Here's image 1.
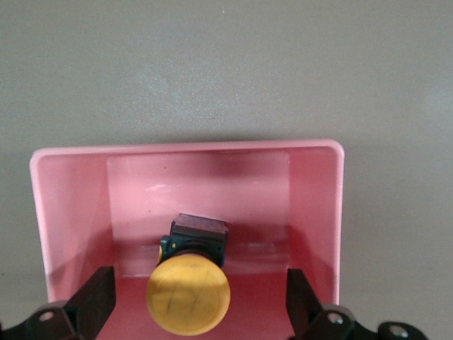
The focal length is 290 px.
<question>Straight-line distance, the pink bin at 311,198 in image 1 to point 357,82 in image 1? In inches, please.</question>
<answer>Looks like 4 inches.</answer>
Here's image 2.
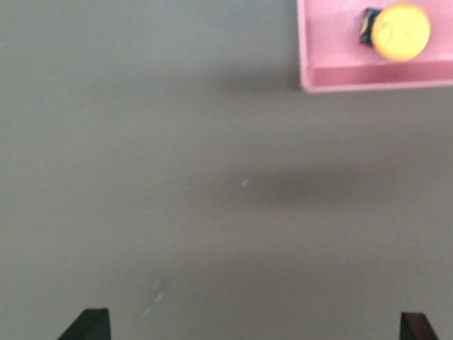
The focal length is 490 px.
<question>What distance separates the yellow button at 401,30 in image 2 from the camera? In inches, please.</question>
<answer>It's 12 inches away.</answer>
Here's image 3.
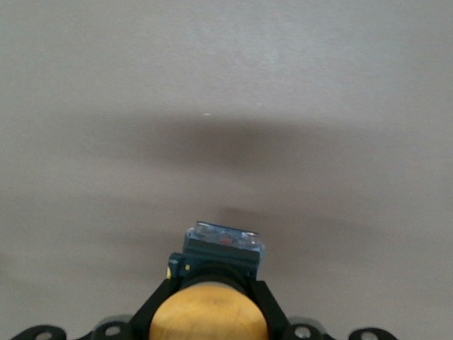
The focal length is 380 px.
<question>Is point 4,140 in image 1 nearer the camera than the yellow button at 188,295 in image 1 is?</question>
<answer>nope</answer>
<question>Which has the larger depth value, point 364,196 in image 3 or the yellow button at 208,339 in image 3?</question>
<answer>Farther: point 364,196 in image 3</answer>
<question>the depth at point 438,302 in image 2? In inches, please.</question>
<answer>Its depth is about 18 inches.</answer>
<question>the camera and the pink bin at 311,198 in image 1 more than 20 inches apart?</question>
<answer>nope</answer>
